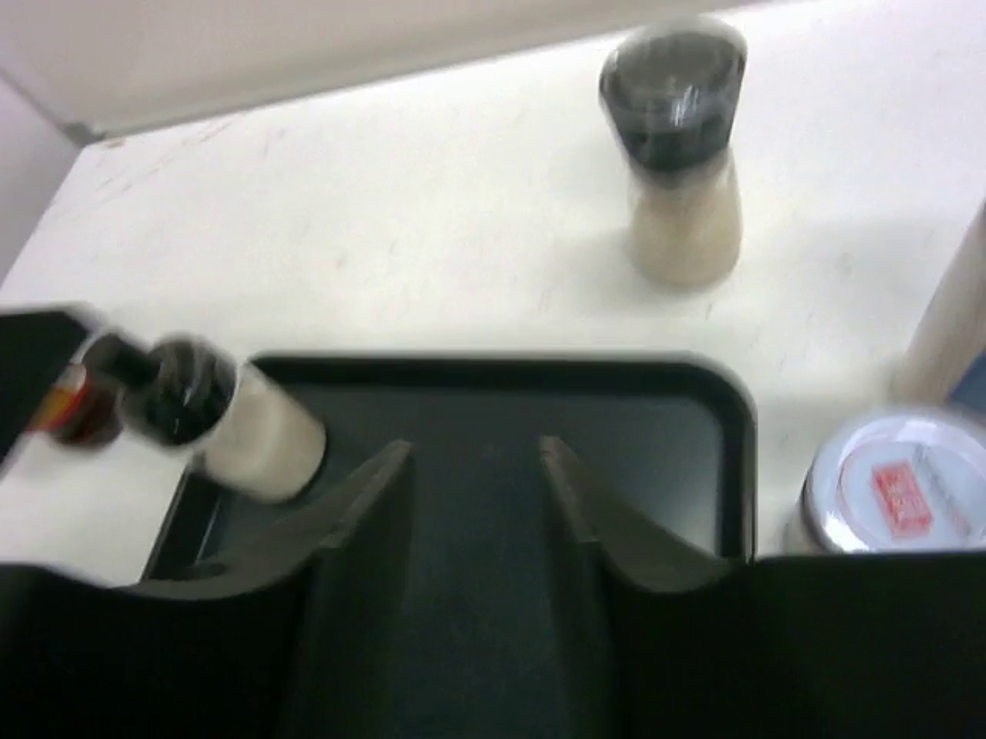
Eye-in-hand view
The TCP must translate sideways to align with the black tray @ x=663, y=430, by 9.6 centimeters to the right.
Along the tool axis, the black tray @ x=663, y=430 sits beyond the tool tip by 10.6 centimeters.
